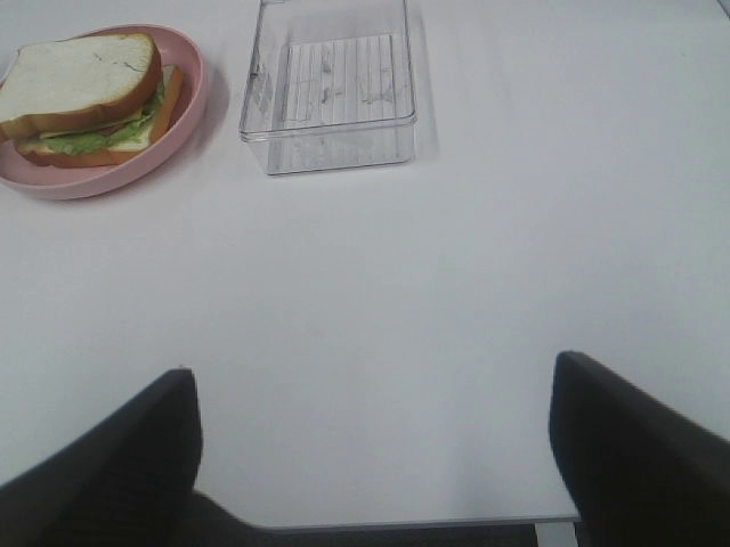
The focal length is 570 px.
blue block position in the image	Not found.
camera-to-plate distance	473 millimeters.
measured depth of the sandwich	459 millimeters.
